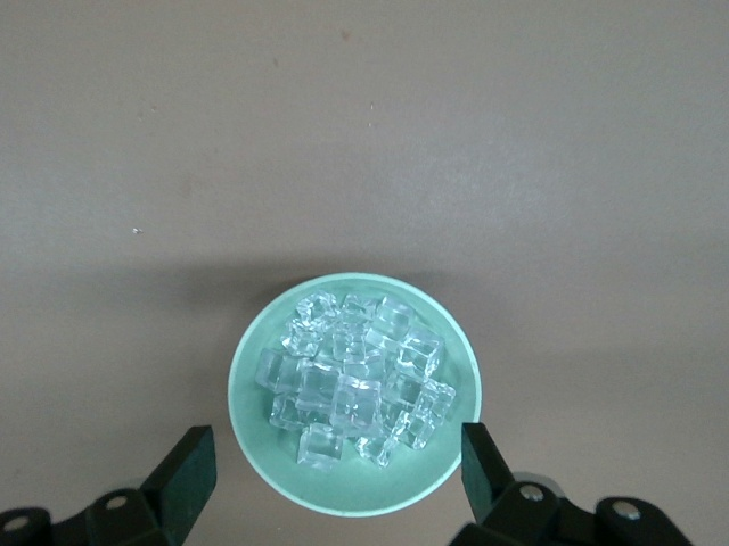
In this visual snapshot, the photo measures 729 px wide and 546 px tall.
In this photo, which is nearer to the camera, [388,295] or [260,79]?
[388,295]

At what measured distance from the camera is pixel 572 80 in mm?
269

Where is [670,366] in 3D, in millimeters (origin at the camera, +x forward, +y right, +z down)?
(285, 198, 60)

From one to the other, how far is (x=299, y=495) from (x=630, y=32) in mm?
336

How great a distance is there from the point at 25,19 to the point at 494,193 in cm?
30.8

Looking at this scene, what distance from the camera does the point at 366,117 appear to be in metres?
0.273

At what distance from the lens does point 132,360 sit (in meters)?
0.288

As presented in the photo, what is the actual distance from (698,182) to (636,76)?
77 millimetres

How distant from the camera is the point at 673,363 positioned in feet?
0.934

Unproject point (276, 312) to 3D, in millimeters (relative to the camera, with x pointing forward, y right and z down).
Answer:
(240, -50, 20)

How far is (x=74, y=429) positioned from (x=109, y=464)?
0.109 ft

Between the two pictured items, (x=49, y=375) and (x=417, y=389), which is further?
(x=49, y=375)

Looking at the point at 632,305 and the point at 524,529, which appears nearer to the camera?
the point at 524,529

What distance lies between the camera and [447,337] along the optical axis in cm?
24.3

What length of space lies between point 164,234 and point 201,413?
0.393 ft

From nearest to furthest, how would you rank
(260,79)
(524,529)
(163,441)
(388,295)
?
(524,529), (388,295), (260,79), (163,441)

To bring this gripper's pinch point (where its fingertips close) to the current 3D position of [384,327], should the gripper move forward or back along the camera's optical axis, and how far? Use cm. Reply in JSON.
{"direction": "forward", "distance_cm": 9.2}

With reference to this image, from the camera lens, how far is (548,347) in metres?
0.285

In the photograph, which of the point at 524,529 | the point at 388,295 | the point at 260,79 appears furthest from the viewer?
the point at 260,79

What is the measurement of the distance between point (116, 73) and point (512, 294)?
28.4cm

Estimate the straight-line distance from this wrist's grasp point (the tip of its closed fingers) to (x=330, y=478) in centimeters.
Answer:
11.7

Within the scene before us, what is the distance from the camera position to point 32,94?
27.2 centimetres

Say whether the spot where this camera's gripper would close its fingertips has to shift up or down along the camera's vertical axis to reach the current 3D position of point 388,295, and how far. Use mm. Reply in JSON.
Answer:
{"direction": "up", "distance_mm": 49}

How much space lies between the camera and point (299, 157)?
275mm

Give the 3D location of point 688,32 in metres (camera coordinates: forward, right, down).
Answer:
(0.266, 0.195, -0.148)

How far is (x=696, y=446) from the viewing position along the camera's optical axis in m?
0.290

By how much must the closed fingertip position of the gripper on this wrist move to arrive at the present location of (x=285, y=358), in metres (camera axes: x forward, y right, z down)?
(0.095, -0.037, -0.010)
